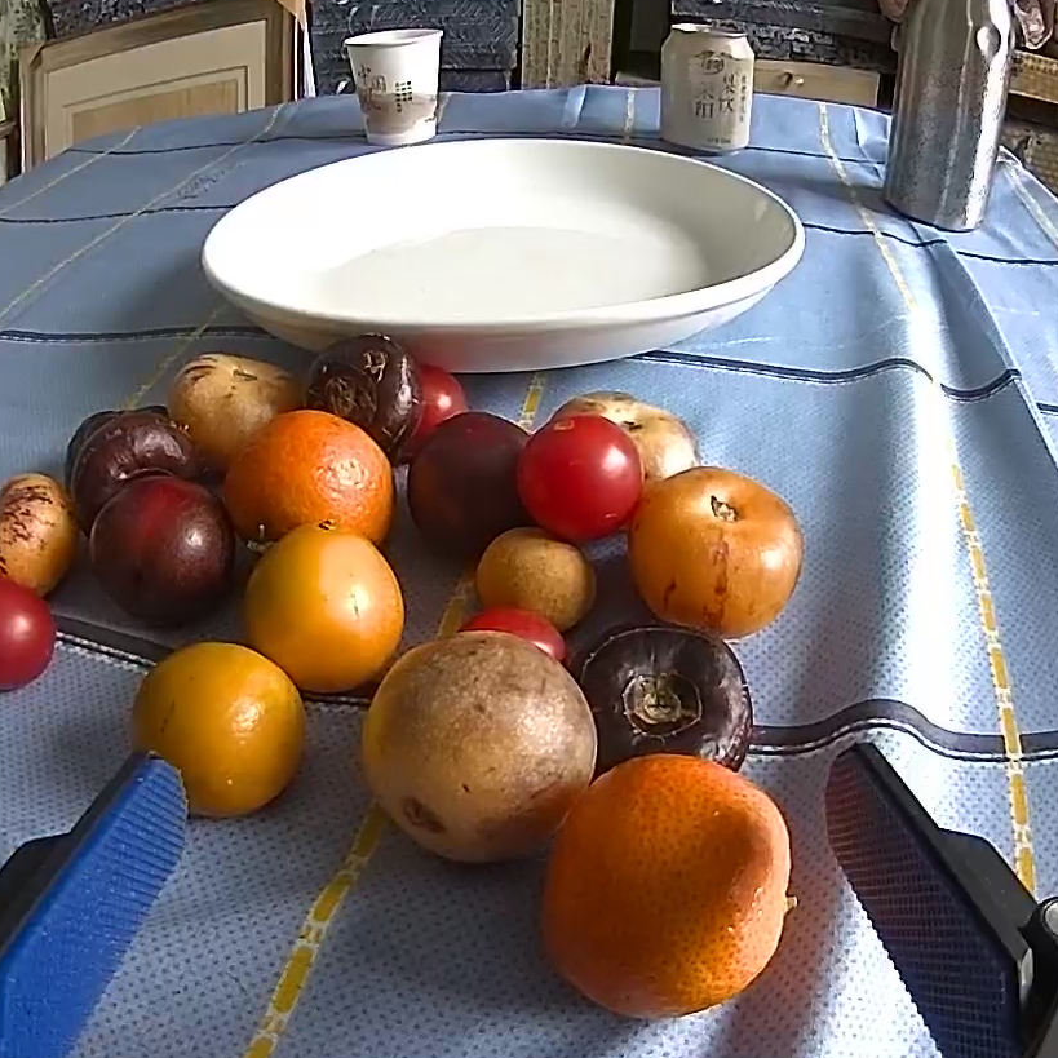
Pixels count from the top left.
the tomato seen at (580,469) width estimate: 3.0 centimetres
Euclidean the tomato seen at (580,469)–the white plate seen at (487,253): 21.0 centimetres
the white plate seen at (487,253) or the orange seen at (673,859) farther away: the white plate
